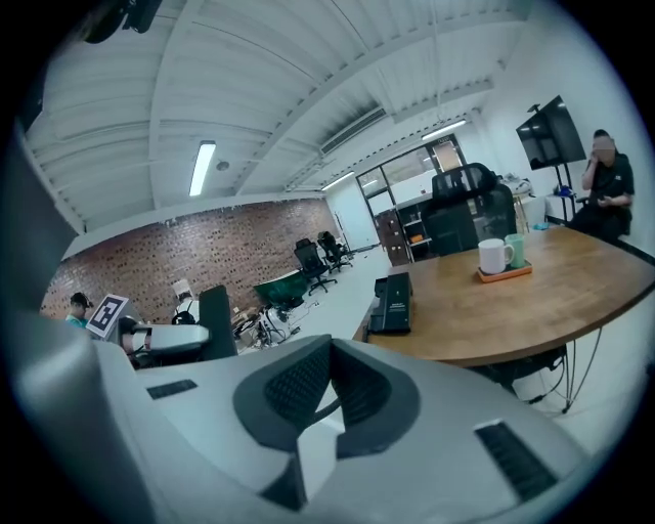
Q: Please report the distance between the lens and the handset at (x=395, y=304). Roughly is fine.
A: 0.4 metres
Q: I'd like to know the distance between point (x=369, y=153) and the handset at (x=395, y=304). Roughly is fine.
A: 4.5 metres
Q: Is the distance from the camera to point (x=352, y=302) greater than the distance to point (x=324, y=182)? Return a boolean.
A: false
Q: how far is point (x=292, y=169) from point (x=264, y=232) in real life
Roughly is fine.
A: 1.6 metres
